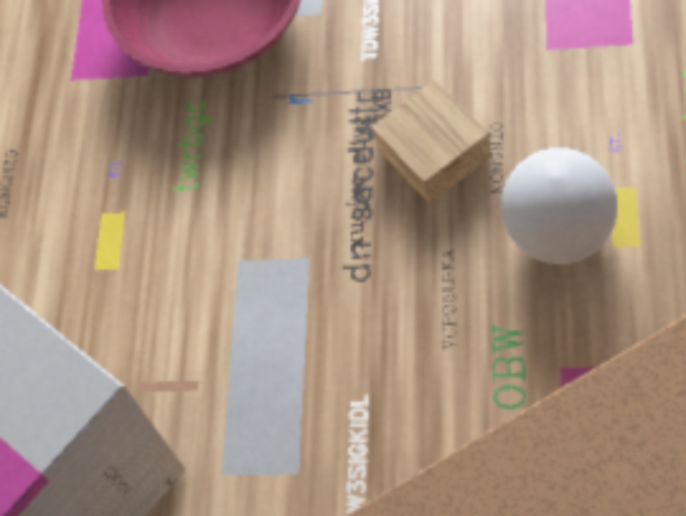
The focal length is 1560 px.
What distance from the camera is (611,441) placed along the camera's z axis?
44.0 centimetres

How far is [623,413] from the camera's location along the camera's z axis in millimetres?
443

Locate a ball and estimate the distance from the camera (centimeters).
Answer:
(560,207), 51.9 centimeters

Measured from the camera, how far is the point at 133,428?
1.613ft

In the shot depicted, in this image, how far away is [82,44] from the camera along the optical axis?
629 millimetres

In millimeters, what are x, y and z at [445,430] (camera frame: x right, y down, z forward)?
(34, 58, 530)

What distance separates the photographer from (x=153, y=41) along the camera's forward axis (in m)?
0.616

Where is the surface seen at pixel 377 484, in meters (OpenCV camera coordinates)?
(0.011, 0.075, 0.526)

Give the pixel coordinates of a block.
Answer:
(433, 141)

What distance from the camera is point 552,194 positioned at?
519 mm

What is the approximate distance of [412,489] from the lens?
44.3 centimetres

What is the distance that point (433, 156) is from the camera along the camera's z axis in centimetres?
55.9
